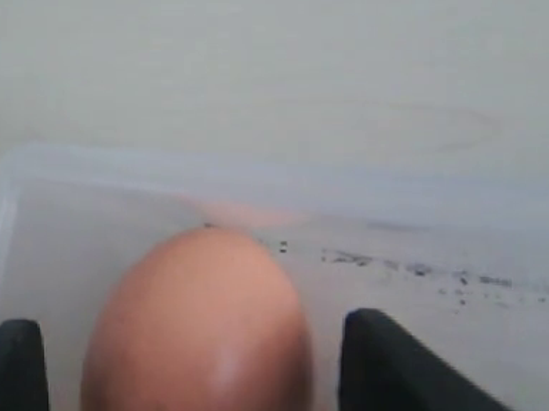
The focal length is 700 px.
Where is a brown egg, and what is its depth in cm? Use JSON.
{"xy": [194, 397], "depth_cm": 11.7}
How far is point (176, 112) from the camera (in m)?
0.192
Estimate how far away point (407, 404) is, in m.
0.090
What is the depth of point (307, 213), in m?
0.162
